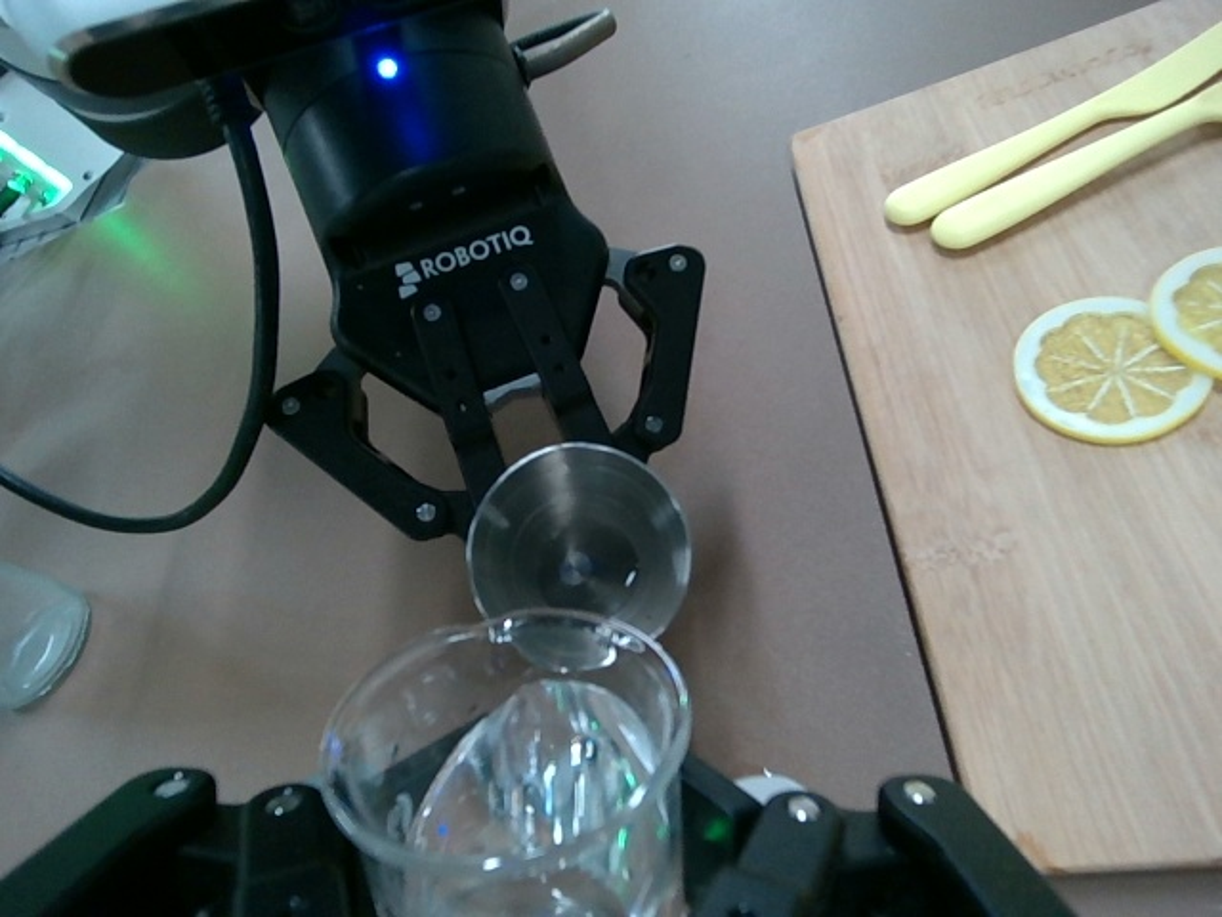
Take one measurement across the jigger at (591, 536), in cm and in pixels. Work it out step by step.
Actual span ~ 5.6 cm
Endpoints: (472, 523), (692, 548)
Span in the image = sqrt((692 - 472)**2 + (548 - 523)**2) = 221 px
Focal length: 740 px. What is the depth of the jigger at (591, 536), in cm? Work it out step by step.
Distance = focal length * actual span / span in the image = 740 * 5.6 / 221 = 18.8 cm
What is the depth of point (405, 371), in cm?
20.6
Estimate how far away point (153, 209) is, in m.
0.693
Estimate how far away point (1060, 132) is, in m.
0.301
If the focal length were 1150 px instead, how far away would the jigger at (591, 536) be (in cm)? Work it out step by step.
Distance = focal length * actual span / span in the image = 1150 * 5.6 / 221 = 29.1 cm
